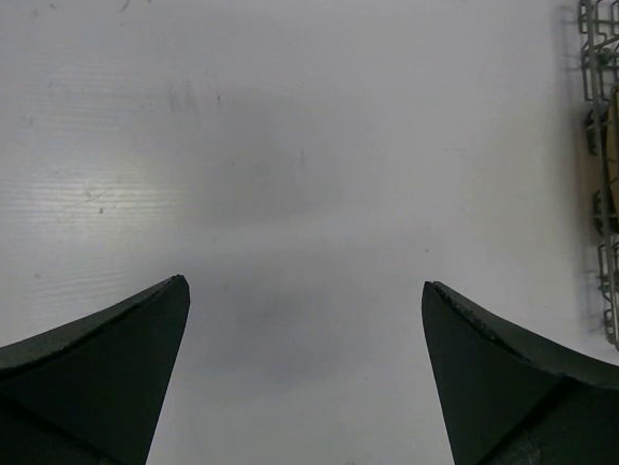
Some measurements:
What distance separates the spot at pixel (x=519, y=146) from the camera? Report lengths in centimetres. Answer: It's 47.8 centimetres away.
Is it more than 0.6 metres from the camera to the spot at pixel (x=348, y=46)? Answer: no
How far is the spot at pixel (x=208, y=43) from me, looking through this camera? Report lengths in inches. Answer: Close to 14.2 inches.
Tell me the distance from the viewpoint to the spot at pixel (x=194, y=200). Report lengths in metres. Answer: 0.354 metres or so.
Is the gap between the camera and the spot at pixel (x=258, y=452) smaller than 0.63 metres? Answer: yes
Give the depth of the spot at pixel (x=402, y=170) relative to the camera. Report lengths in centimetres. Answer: Estimated at 42.4 centimetres.
